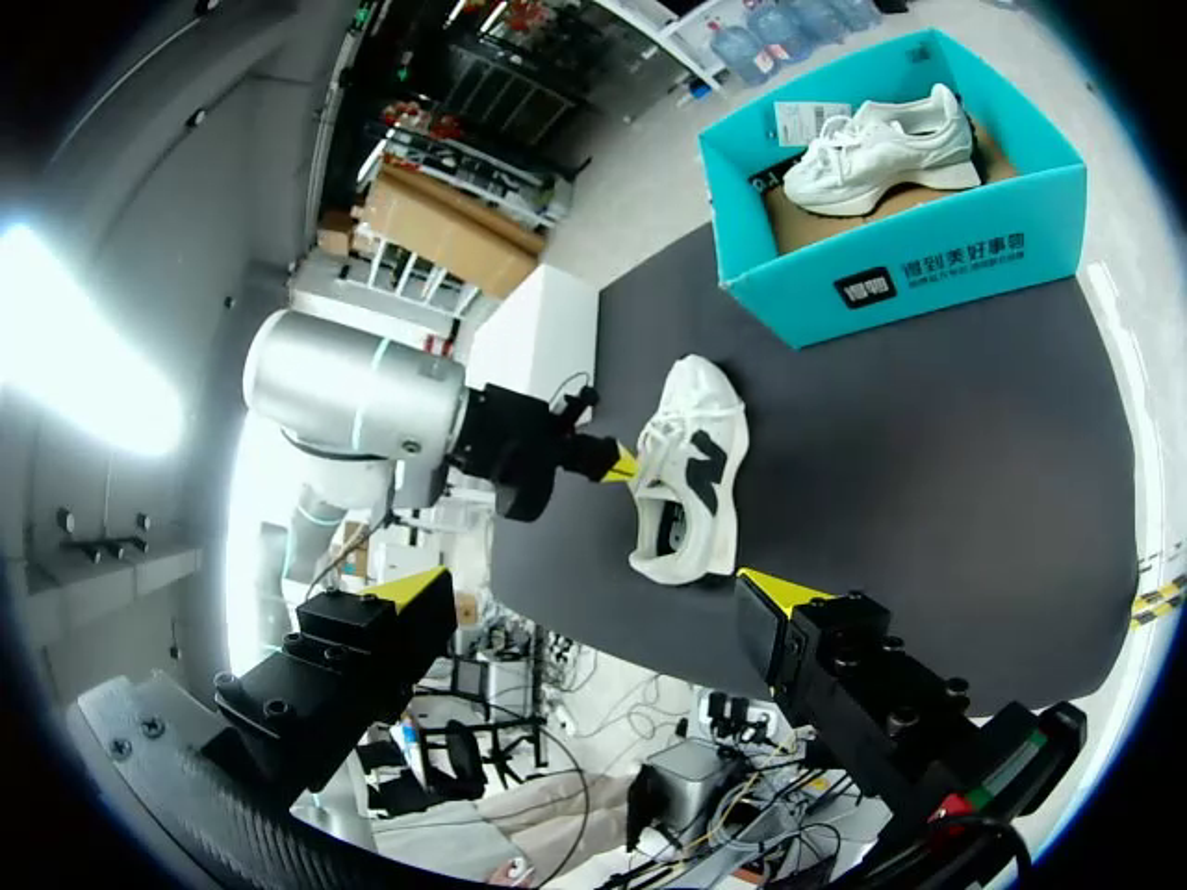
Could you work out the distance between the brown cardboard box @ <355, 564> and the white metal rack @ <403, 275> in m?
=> 3.357
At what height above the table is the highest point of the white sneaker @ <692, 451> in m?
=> 0.117
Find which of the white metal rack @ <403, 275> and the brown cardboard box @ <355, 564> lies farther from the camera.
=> white metal rack
